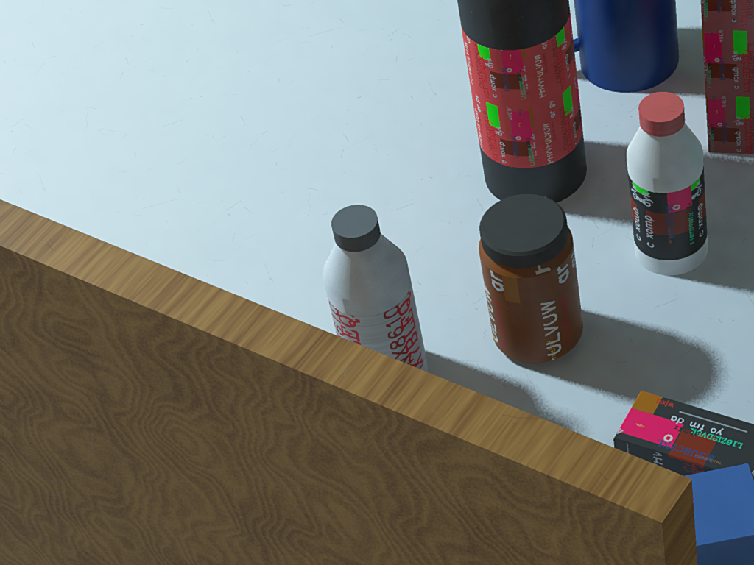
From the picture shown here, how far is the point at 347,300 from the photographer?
1.38 m

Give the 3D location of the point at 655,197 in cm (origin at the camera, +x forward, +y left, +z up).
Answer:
(144.1, -18.8, 5.7)

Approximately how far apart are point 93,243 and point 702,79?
90.0 cm

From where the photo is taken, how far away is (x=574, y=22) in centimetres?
169.8

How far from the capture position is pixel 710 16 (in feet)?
4.85

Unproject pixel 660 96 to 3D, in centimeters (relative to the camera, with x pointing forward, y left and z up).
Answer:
(142.2, -18.8, 12.3)

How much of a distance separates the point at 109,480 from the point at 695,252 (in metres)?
0.67

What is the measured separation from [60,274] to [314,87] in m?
0.90

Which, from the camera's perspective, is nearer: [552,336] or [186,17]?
[552,336]

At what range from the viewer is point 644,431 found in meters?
1.35

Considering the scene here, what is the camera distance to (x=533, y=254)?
1.38 metres

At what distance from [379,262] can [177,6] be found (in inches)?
19.65

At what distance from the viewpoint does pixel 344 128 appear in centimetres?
165.1

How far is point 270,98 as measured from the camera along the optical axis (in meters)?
1.69

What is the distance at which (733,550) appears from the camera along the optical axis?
1245 mm

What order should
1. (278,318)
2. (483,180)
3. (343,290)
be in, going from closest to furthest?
(278,318) → (343,290) → (483,180)

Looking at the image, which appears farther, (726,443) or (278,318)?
(726,443)

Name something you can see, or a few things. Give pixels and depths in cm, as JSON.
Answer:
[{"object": "bottle", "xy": [372, 288], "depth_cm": 137.5}]
